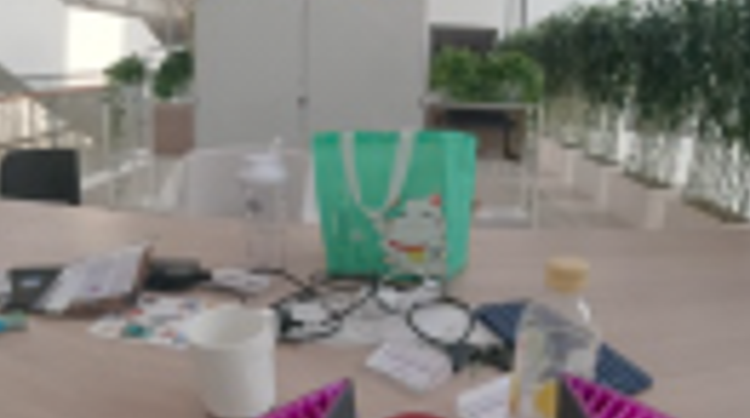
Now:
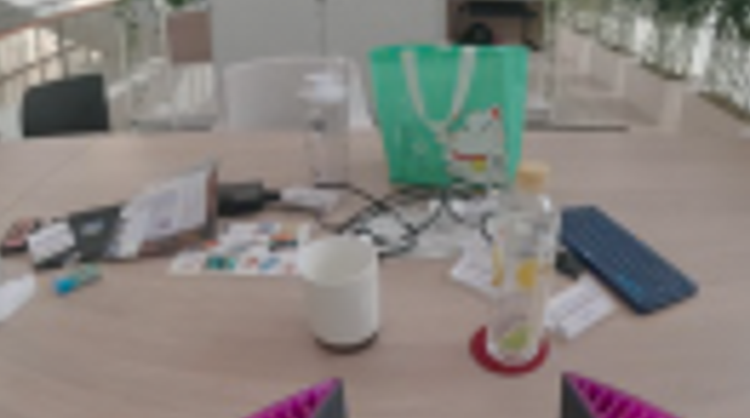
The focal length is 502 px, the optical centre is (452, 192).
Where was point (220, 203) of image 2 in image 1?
[151, 276]
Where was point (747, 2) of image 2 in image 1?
[728, 100]
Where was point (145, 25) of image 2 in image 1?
[133, 114]
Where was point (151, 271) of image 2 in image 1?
[73, 329]
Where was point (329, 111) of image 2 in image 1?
[264, 192]
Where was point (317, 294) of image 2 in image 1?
[200, 360]
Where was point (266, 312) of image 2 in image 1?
[166, 381]
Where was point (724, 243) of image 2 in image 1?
[688, 333]
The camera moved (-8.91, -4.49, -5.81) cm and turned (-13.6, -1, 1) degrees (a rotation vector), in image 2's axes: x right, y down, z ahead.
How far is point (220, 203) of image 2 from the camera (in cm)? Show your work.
Same point in image 1: (151, 276)
Lens distortion: too large to triangulate
Estimated depth ≈ 80.2 cm
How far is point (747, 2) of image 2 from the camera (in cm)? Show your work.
Same point in image 1: (728, 100)
Lens distortion: too large to triangulate
Estimated depth ≈ 253.0 cm
